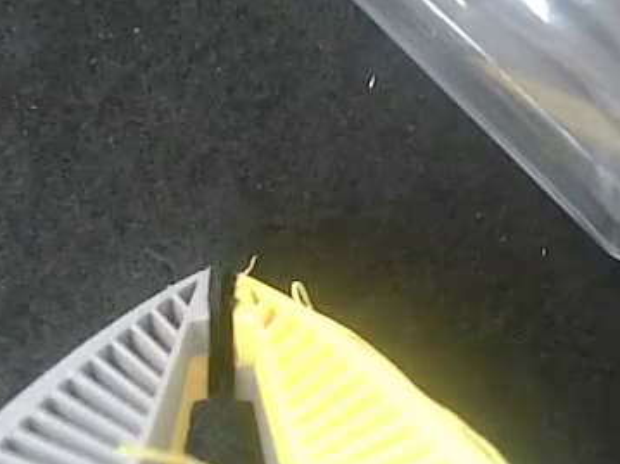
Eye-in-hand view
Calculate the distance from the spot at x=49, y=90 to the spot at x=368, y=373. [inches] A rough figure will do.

3

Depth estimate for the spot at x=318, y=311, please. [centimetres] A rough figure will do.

14

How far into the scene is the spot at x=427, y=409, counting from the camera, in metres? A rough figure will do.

0.10

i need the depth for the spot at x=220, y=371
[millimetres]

136

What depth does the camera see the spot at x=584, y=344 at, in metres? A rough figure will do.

0.13

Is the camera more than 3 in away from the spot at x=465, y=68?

Yep.

